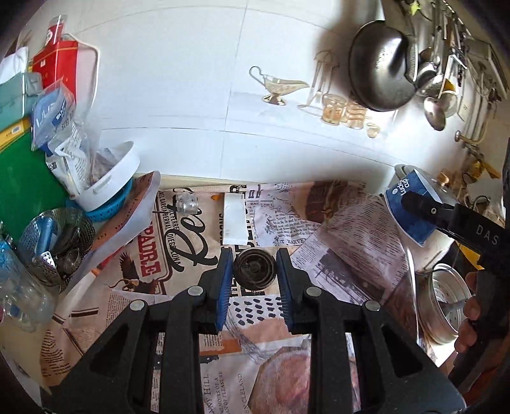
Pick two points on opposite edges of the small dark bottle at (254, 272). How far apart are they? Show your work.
True size ≈ 2.9 cm
Edges: (254, 247), (254, 291)
Size in pixels = 291 − 247 = 44 px
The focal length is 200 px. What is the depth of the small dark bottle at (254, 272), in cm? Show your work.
Depth = focal length × true size / size in pixels = 200 × 2.9 / 44 = 13.2 cm
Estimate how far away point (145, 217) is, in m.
0.351
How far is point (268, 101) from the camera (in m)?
0.376
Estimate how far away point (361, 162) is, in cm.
48.5
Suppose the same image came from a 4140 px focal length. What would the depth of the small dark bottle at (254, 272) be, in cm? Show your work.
Depth = focal length × true size / size in pixels = 4140 × 2.9 / 44 = 272.9 cm
